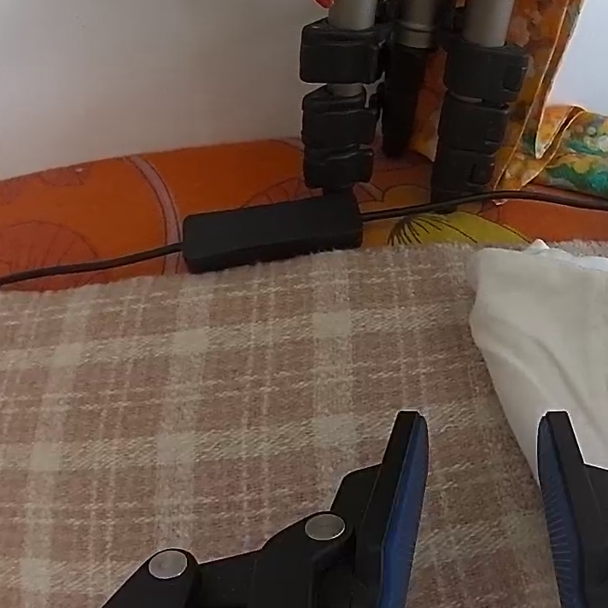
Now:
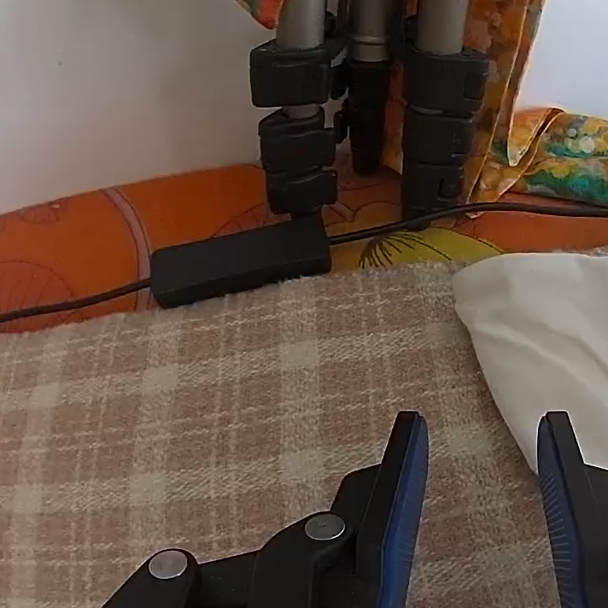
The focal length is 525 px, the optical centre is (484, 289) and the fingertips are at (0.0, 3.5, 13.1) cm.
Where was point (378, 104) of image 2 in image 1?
[413, 91]
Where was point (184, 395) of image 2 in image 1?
[215, 358]
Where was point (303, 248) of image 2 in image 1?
[333, 223]
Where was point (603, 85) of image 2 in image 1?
out of view
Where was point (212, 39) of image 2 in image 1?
[255, 15]
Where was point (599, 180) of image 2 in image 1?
out of view
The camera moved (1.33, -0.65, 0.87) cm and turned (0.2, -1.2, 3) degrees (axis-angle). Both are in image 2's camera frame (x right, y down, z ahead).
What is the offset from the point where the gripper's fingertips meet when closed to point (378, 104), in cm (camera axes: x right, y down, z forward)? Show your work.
Match in image 1: (413, 91)
Lens distortion: large, but it mostly cancels out here
Corrected for the turn = (413, 91) rotated by (-0.2, 1.2, -3) degrees = (414, 97)
Shift in x = 414 − 378 = 36 px
Pixels from centre = 414 − 484 = -70 px
Depth = (focal length × move right − pixels from centre × move ahead) / shift = (525 × 1.33 − (-70) × 0.87) / 36 = (698.25 − (-60.9)) / 36 = 759.15 / 36 = 21.1 cm
Right of the camera ≈ -4.5 cm
Down from the camera ≈ -7.9 cm
From the fingertips = (right, down, depth) − fingertips = (-4.5, -7.9, 21.1) − (0.0, 3.5, 13.1) = (-4.5, -11.4, 8.0) cm
Would the fingertips close on that exact spot? no
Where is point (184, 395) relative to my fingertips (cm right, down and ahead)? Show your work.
Match in image 1: (215, 358)
Lens distortion: too large to triangulate
Depth ≈ 14.2 cm
Right of the camera ≈ -9.4 cm
Down from the camera ≈ 3.3 cm
From the fingertips = (right, down, depth) − fingertips = (-9.4, 3.3, 14.2) − (0.0, 3.5, 13.1) = (-9.4, -0.2, 1.1) cm
Would the fingertips close on that exact spot? no
